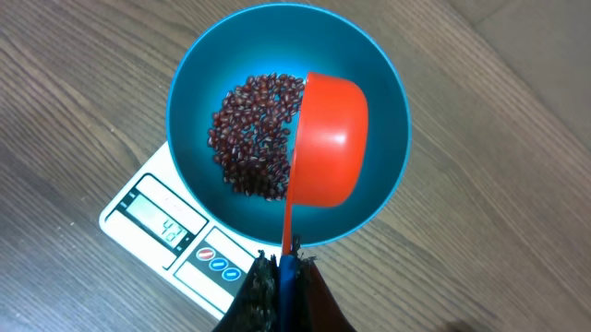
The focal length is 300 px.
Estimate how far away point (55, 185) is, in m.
0.257
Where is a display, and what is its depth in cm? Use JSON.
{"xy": [154, 219], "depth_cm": 25.4}
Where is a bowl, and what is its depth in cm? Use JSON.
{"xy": [294, 40], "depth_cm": 23.5}
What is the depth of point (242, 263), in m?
0.263
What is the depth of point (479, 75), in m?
0.362
